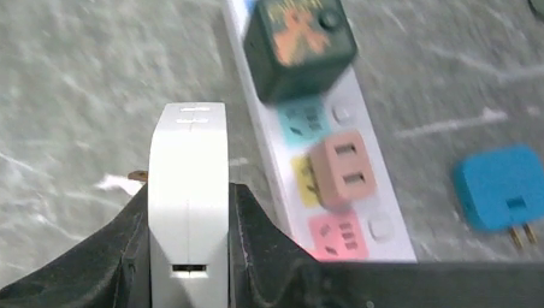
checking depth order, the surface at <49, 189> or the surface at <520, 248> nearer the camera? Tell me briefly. It looks like the surface at <49, 189> is nearer.
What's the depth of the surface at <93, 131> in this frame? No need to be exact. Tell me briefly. 369 millimeters.
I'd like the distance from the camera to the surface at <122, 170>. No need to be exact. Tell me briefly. Depth: 366 millimeters.
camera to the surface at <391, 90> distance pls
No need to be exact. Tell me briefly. Maybe 426 millimeters.
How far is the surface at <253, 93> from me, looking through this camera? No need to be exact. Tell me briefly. Approximately 371 millimeters.
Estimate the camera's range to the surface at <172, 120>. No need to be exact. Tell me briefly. I'd estimate 118 millimeters.
